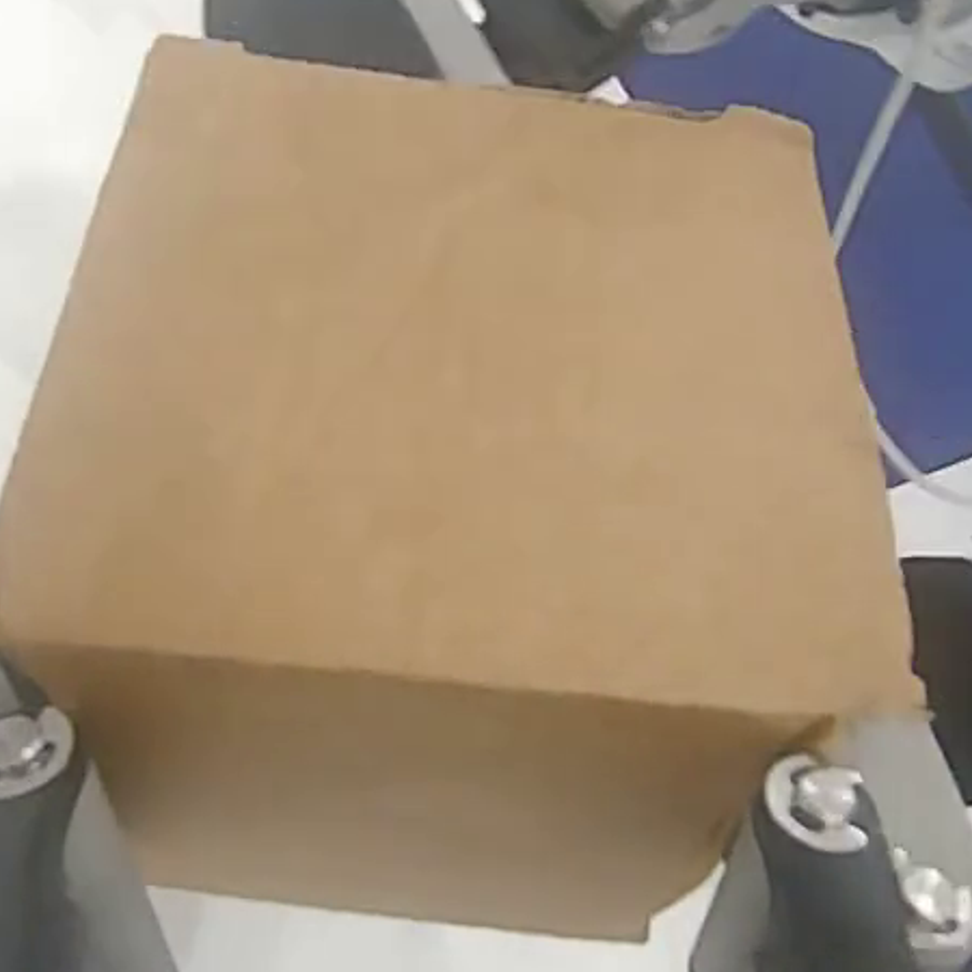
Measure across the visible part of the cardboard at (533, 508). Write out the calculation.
Actual size ~ 8.0 cm
Endpoints: (21, 443), (893, 555)
Size in the image = sqrt((893 - 21)**2 + (555 - 443)**2) = 879 px
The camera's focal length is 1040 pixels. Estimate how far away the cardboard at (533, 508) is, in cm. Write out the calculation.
Depth = focal length * actual size / size in the image = 1040 * 8.0 / 879 = 9.5 cm
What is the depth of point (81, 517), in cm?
9.2
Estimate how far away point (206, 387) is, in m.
0.096
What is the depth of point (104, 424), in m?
0.095
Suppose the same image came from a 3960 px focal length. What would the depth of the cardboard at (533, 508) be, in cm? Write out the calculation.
Depth = focal length * actual size / size in the image = 3960 * 8.0 / 879 = 36.0 cm
